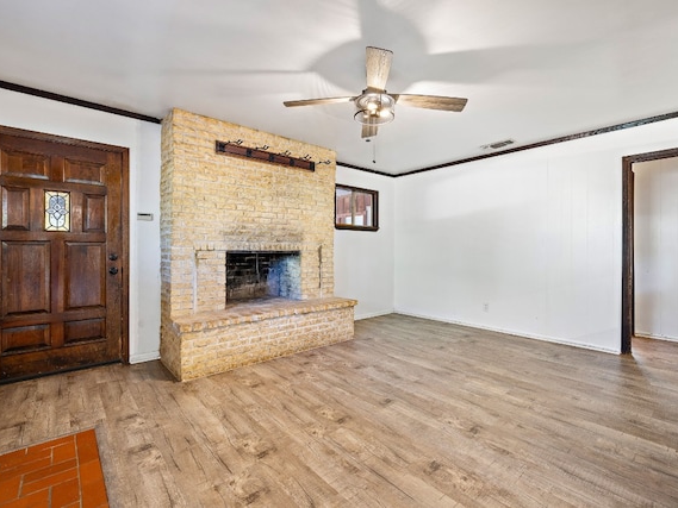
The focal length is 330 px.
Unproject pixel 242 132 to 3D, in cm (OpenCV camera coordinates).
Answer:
(-112, -142, 382)

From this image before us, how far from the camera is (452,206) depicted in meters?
5.35

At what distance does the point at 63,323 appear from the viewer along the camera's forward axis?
3217mm

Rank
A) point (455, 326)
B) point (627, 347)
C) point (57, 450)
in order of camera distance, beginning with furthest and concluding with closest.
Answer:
1. point (455, 326)
2. point (627, 347)
3. point (57, 450)

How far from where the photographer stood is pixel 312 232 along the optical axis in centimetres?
453

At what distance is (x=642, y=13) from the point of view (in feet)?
6.29

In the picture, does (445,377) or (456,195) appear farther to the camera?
(456,195)

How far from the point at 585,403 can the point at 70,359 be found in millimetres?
4640

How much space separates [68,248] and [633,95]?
5.53 metres

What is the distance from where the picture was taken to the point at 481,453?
1928 mm

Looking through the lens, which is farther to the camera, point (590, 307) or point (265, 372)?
point (590, 307)

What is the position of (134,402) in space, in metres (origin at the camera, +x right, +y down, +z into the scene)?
(-1.62, 1.18, 2.62)

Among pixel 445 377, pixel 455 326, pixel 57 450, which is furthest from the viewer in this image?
pixel 455 326

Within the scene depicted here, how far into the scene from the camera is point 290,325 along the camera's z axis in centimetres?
383

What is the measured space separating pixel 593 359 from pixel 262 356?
3666mm

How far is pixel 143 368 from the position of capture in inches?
133

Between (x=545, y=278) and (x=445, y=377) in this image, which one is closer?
(x=445, y=377)

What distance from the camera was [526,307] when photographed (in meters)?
4.52

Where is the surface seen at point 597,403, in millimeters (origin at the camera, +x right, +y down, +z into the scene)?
(2046, 1187, 2525)

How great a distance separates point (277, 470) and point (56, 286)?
2864 mm

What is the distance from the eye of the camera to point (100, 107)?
332 cm

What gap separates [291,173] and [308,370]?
8.10 ft

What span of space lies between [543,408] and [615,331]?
2.14m
